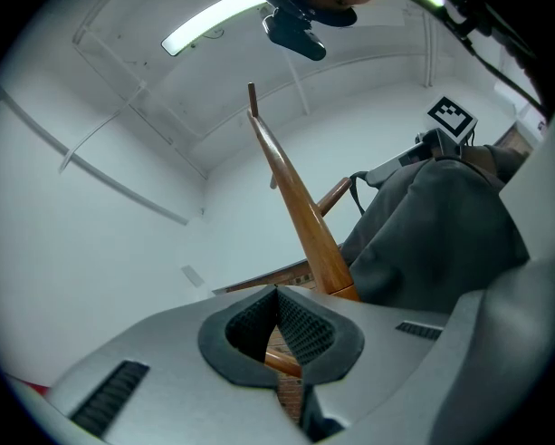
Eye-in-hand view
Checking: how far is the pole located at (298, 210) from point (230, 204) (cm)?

131.3 centimeters.

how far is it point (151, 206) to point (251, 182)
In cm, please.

101.0 centimeters.

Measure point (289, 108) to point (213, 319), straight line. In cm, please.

206.1 centimeters.

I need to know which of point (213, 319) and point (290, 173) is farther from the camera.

Point (290, 173).

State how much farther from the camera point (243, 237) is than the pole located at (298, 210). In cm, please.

100.4 centimeters.

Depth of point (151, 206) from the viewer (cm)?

101.1 centimeters.

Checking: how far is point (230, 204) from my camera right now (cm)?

135.3 centimeters.

